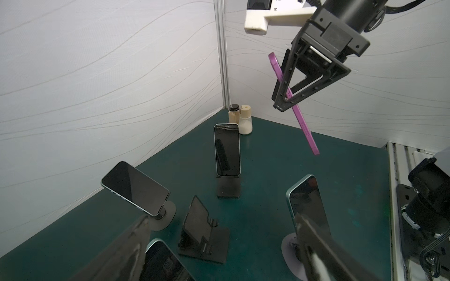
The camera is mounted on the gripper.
Which side of the photo is the teal phone near 303,199 not on, right or left?
Answer:
left
Would a gripper entering from the left border of the photo reach the teal phone near 303,199 sooner than one entering from the right border?
Answer:
no
